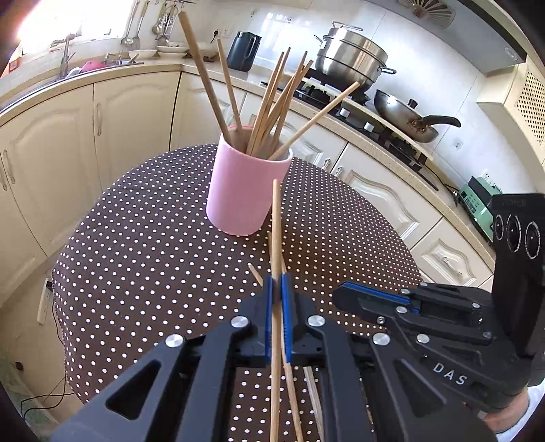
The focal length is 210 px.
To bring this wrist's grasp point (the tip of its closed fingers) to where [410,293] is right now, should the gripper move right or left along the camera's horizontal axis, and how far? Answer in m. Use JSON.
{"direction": "right", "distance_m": 0.091}

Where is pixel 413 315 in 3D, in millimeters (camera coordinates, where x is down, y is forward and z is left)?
(48, 89, -76)

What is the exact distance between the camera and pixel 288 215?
12.70 inches

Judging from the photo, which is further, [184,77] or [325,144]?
[184,77]

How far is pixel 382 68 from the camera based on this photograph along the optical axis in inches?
23.23

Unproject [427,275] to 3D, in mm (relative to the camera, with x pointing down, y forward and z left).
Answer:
(198, 676, -629)

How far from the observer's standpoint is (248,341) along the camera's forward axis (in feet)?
0.23

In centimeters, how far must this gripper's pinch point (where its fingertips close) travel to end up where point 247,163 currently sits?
11.2

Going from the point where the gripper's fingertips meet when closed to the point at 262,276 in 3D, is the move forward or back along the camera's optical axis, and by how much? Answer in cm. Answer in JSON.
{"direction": "forward", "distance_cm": 10.6}

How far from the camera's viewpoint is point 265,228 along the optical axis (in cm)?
28.8

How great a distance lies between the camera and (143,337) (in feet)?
0.47

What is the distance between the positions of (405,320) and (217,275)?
0.612 feet

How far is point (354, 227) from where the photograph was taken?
0.37 m

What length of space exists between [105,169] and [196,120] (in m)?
0.48

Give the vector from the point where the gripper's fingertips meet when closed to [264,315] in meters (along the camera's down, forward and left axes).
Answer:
(0.001, -0.050, 0.004)

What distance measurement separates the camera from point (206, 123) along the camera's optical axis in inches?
31.93

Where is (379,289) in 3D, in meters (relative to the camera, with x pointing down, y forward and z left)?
(0.097, 0.285, -0.164)

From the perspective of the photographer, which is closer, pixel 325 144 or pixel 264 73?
pixel 325 144

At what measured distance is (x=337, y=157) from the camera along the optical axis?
0.64m

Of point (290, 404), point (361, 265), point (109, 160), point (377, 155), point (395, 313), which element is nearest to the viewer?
point (395, 313)

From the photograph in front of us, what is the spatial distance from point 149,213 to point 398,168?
64.7 cm

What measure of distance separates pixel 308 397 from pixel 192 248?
0.683 feet

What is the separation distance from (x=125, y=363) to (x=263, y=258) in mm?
197

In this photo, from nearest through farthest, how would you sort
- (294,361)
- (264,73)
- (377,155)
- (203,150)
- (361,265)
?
(294,361) → (361,265) → (203,150) → (377,155) → (264,73)

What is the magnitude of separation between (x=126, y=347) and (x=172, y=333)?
1.97 inches

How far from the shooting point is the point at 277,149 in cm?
23.2

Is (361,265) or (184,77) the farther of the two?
(184,77)
